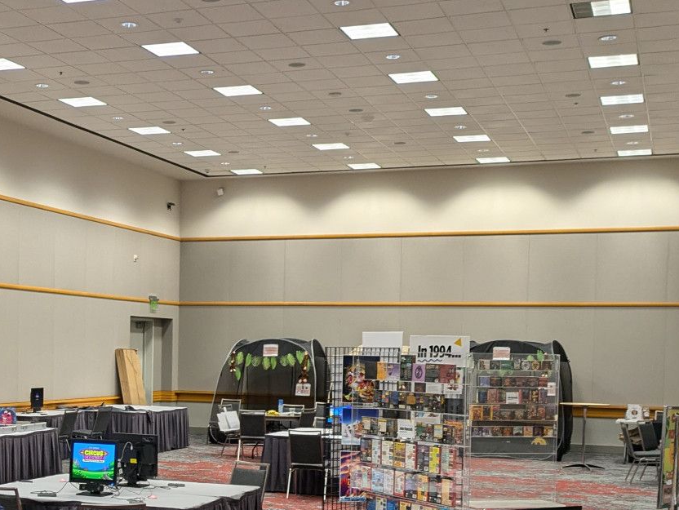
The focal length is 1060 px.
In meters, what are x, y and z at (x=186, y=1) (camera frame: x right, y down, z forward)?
(-1.47, -2.39, 10.34)

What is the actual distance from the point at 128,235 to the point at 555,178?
7.78 m

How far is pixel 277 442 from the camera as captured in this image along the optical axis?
43.2 feet

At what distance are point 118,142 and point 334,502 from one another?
8.63m

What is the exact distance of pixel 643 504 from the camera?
12.6m

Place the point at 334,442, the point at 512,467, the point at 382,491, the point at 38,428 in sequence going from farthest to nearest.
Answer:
the point at 512,467
the point at 38,428
the point at 334,442
the point at 382,491

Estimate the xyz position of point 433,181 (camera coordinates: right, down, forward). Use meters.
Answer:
(1.72, -1.33, 20.63)

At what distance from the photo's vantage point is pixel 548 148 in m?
18.4

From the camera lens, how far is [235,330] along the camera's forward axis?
21.3 metres

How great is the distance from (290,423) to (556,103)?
574 cm

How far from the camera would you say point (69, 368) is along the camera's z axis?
1717 centimetres

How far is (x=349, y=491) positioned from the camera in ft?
27.3

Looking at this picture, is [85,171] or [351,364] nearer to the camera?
[351,364]

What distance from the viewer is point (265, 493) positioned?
1210 centimetres

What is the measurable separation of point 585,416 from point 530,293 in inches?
95.2

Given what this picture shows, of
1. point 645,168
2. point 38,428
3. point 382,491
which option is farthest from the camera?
point 645,168

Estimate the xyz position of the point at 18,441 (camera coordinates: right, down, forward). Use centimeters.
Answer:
(-372, 215, 1185)

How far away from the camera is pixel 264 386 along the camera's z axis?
63.6 feet

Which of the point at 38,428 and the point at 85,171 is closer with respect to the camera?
the point at 38,428

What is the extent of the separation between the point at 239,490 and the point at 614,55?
7.25m

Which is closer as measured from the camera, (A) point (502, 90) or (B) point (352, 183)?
(A) point (502, 90)

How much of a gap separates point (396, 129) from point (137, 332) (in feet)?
22.6

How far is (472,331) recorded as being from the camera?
800 inches
